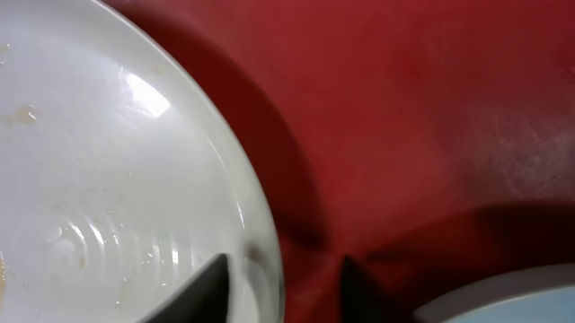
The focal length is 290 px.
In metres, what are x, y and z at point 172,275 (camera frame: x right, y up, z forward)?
(-0.042, -0.043, 0.107)

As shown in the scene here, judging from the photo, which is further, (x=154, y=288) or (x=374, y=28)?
(x=154, y=288)

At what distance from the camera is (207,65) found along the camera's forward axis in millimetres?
91

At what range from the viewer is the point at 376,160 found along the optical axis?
0.095 meters

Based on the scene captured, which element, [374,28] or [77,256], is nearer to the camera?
[374,28]

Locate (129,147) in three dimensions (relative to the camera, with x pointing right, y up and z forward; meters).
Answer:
(-0.052, 0.004, 0.098)

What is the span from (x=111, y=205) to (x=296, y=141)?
0.227ft

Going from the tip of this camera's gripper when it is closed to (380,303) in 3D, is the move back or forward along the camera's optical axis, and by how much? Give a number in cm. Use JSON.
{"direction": "back", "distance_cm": 3.3}

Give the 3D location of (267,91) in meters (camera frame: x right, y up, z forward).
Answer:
(-0.006, 0.022, 0.093)

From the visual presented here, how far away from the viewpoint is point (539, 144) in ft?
0.297

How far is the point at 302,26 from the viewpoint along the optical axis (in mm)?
88

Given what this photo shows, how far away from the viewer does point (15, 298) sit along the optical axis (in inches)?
4.58

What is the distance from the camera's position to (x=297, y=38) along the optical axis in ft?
0.290

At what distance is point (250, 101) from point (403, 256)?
0.075m

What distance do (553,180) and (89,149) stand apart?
15.3 centimetres

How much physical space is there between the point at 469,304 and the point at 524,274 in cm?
2.2

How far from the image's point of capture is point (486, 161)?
0.093 meters

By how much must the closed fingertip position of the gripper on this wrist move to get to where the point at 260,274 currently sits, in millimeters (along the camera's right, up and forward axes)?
(-9, -7, 10)

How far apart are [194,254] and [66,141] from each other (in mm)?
59

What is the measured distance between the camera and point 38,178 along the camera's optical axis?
0.103 metres

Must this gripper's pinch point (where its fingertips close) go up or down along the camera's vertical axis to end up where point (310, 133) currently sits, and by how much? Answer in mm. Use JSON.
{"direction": "up", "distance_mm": 44}

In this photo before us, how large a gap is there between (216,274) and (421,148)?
73 millimetres

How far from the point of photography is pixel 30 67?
0.094m

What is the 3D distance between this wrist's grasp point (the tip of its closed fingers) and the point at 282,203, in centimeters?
2.1

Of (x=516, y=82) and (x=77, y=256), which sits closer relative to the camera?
(x=516, y=82)
